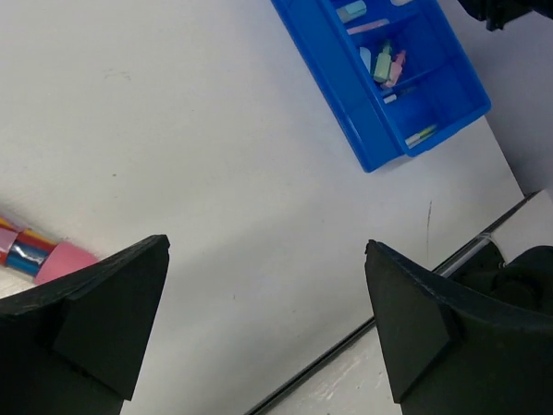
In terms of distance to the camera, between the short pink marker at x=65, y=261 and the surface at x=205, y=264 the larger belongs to the surface at x=205, y=264.
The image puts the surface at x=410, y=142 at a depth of 52.8 centimetres.
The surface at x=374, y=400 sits 42.4 centimetres from the camera.
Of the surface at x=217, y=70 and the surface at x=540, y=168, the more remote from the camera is the surface at x=540, y=168.
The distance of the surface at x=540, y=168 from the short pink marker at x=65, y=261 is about 73.6 centimetres.
